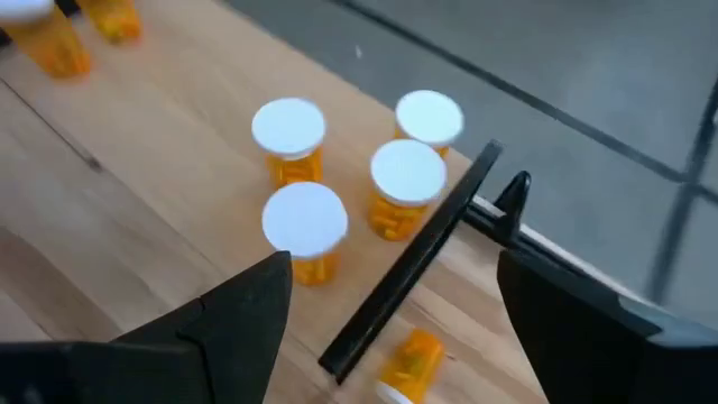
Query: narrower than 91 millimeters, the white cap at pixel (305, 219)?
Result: Yes.
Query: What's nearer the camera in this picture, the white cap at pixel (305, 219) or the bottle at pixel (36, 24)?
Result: The white cap.
